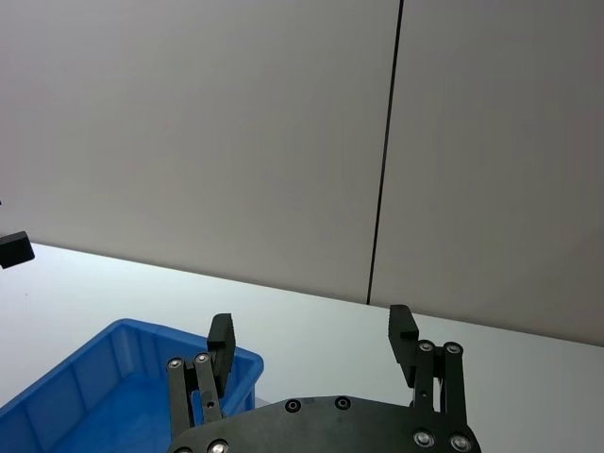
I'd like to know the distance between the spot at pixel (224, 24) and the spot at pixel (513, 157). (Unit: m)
about 0.398m

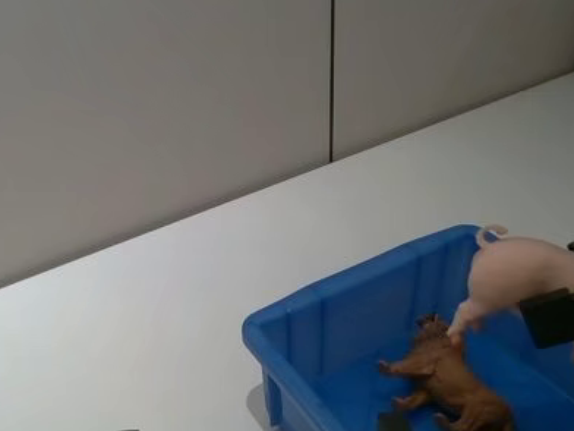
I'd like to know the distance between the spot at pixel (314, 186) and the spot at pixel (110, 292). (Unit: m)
about 0.231m

